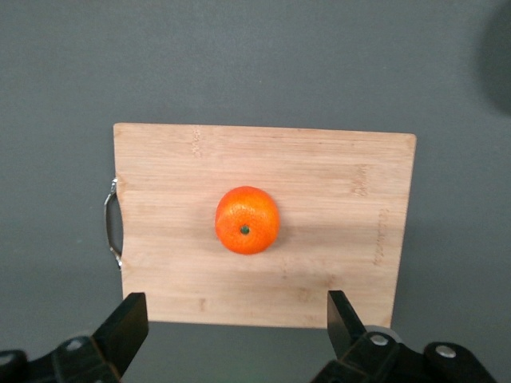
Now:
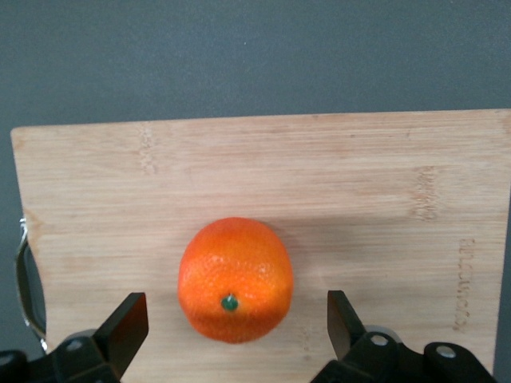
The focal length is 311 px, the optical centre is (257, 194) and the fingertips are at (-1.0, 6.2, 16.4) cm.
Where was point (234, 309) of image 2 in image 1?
[247, 233]
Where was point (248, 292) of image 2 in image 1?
[255, 225]
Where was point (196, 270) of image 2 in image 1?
[227, 211]
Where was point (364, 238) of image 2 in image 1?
[323, 204]
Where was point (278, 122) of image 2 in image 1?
[277, 131]
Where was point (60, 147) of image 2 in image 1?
[143, 136]
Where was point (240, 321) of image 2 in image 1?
[249, 240]
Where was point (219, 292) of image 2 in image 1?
[239, 223]
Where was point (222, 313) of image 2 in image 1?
[240, 235]
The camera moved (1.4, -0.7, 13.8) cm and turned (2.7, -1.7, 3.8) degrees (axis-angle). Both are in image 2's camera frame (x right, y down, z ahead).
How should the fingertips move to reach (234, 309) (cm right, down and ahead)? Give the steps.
Match in image 1: (247, 233)
Lens distortion: small
Corrected for the turn = (247, 233) rotated by (-2.7, 1.7, -3.8) degrees = (259, 248)
Parallax in y = 248 − 309 = -61 px
Pixels from centre = 248 − 194 = 54 px
Depth = (focal length × move down − pixels from centre × move ahead) ÷ parallax = (311 × (-0.7) − 54 × 13.8) ÷ (-61) = (-217.7 − 745.2) ÷ (-61) = -962.9 ÷ (-61) = 15.8 cm
Right of the camera = (x − centre x) × depth ÷ focal length = (234 − 257) × 15.8 ÷ 311 = -1.2 cm
Down from the camera = (y − centre y) × depth ÷ focal length = (309 − 194) × 15.8 ÷ 311 = 5.8 cm
From the fingertips = (right, down, depth) − fingertips = (-1.2, 5.8, 15.8) − (-1.0, 6.2, 16.4) = (-0.2, -0.4, -0.6) cm
Between the fingers? yes
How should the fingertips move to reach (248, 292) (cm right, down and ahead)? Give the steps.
Match in image 1: (255, 225)
Lens distortion: small
Corrected for the turn = (255, 225) rotated by (-2.7, 1.7, -3.8) degrees = (267, 240)
Parallax in y = 240 − 292 = -52 px
Pixels from centre = 240 − 194 = 46 px
Depth = (focal length × move down − pixels from centre × move ahead) ÷ parallax = (311 × (-0.7) − 46 × 13.8) ÷ (-52) = (-217.7 − 634.8) ÷ (-52) = -852.5 ÷ (-52) = 16.4 cm
Right of the camera = (x − centre x) × depth ÷ focal length = (248 − 257) × 16.4 ÷ 311 = -0.5 cm
Down from the camera = (y − centre y) × depth ÷ focal length = (292 − 194) × 16.4 ÷ 311 = 5.2 cm
From the fingertips = (right, down, depth) − fingertips = (-0.5, 5.2, 16.4) − (-1.0, 6.2, 16.4) = (0.5, -1.0, 0.0) cm
Between the fingers? maybe
